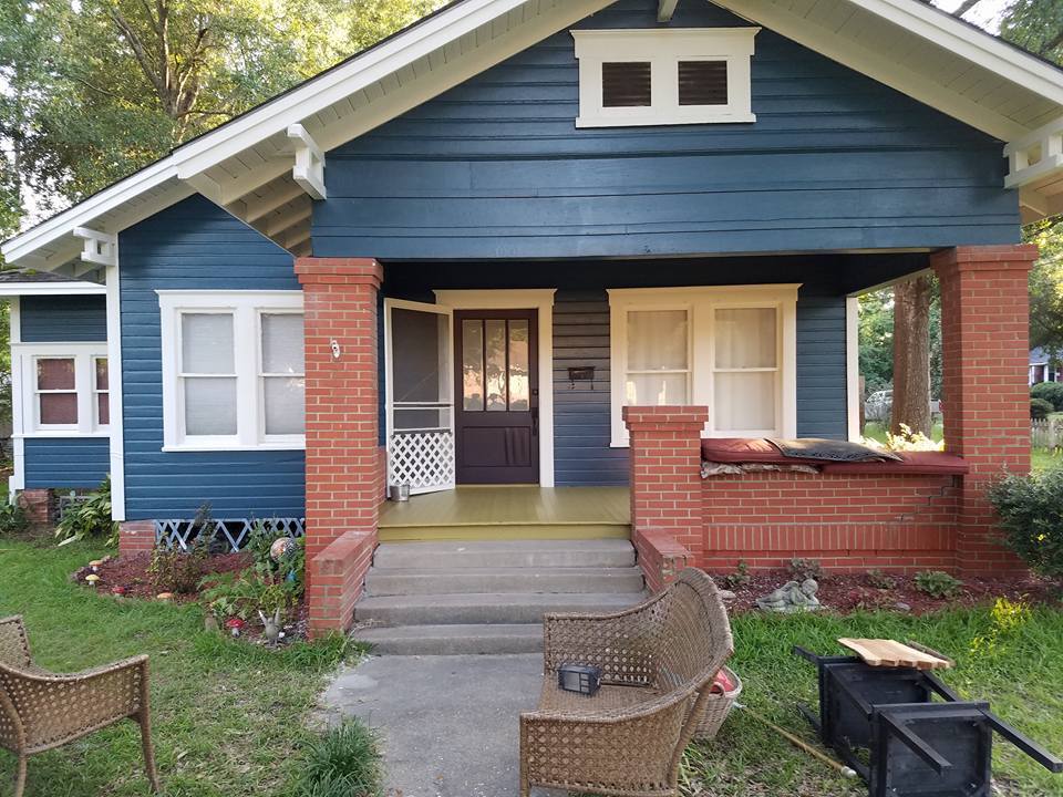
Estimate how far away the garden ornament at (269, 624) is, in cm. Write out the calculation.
Edge pixels: (264, 611), (267, 643)
True span ≈ 23.2 cm
Span in pixels = √((267 − 264)² + (643 − 611)²) = 32 px
Focal length ≈ 580 px
Distance = focal length × true span / span in pixels = 580 × 23.2 / 32 = 420.5 cm
